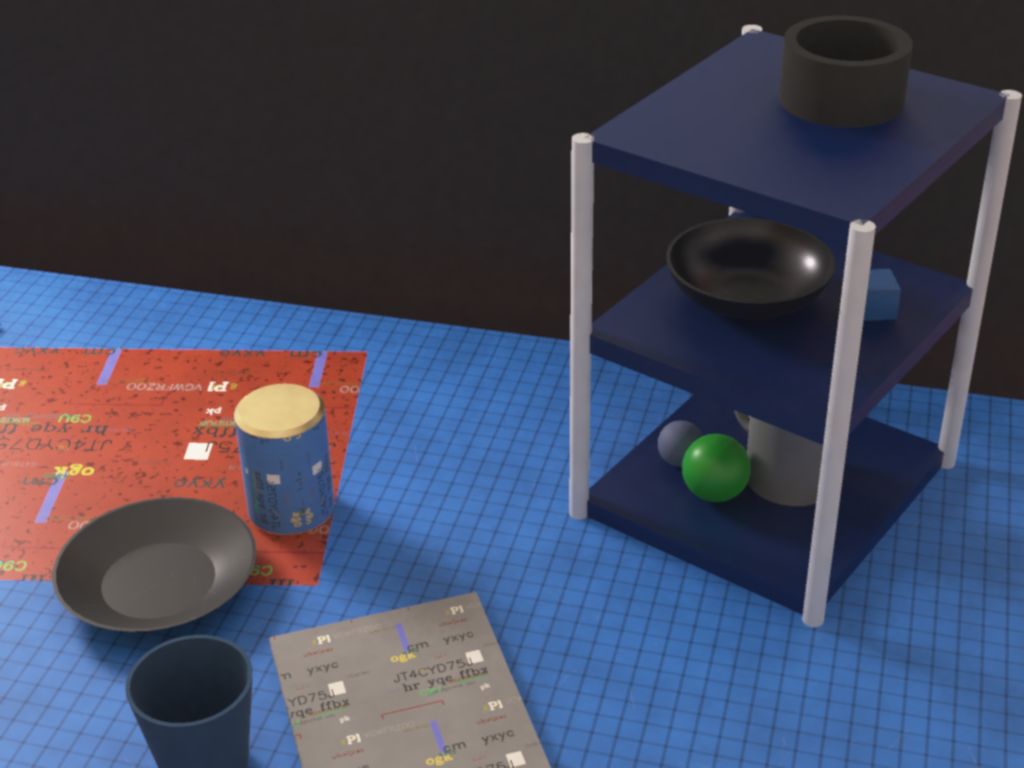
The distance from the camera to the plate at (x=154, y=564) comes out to 4 feet.
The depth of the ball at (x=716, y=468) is 4 feet.
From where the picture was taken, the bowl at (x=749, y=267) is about 4 feet away.
